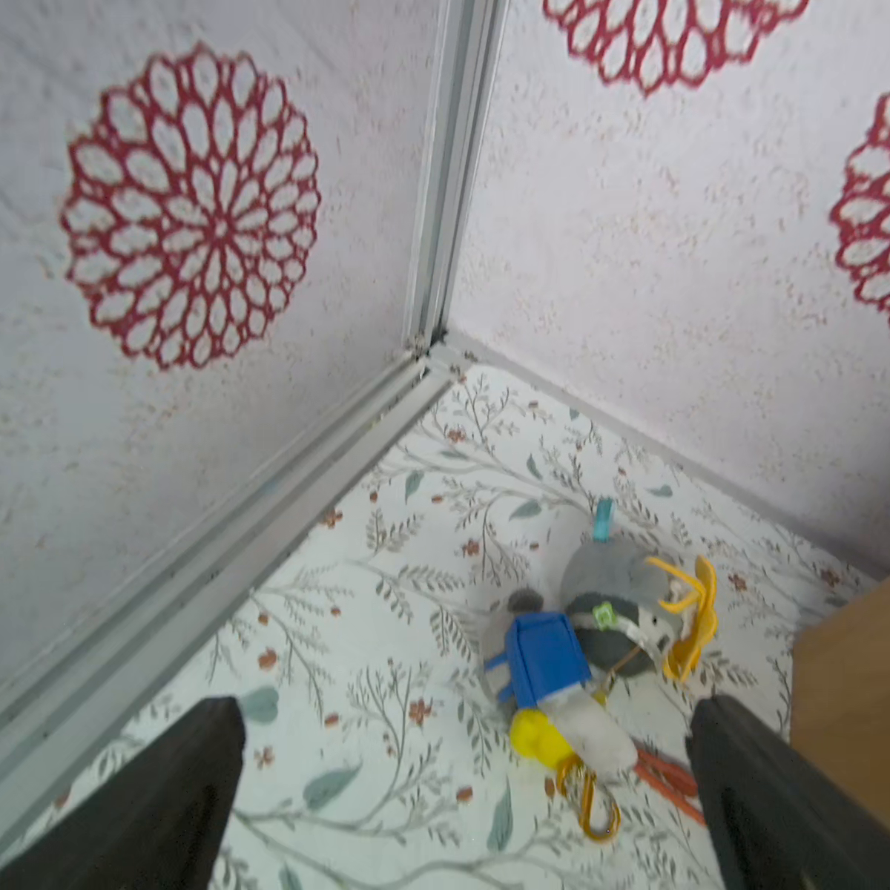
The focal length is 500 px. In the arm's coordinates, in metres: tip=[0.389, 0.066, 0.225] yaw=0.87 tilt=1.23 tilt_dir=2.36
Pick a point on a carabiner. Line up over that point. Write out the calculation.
Carabiner: at (612, 827)
Going straight down, the gripper lands at: (392, 854)
Gap right in the image ≈ 0.119 m
Gap up in the image ≈ 0.011 m
Image right, in the arm's axes = (cos(yaw), sin(yaw)) = (cos(0.87), sin(0.87)) = (0.645, 0.764)
Image up, in the arm's axes = (-sin(yaw), cos(yaw)) = (-0.764, 0.645)
Move = gap right · image right + gap up · image up = 0.119 · (0.645, 0.764) + 0.011 · (-0.764, 0.645) = (0.068, 0.098) m
New position = tip + move = (0.389, 0.066) + (0.068, 0.098) = (0.457, 0.164) m
Distance to move = √(0.068² + 0.098²) = 0.119 m
Already lined up (within 0.02 m)? 0.119 ≥ 0.02, so no
